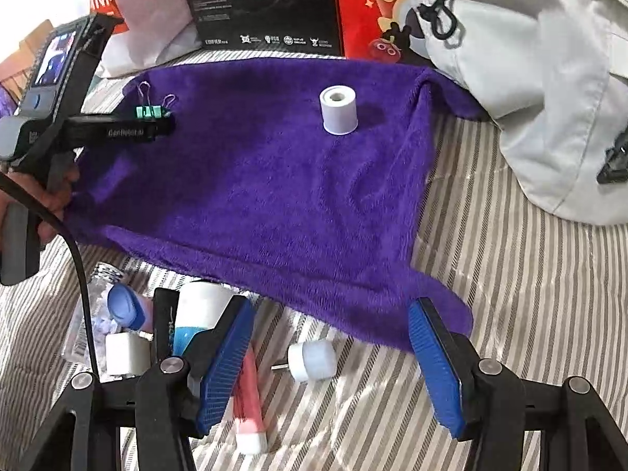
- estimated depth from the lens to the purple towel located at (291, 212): 226 mm
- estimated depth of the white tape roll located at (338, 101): 251 mm
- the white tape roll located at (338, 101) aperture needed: 27 mm
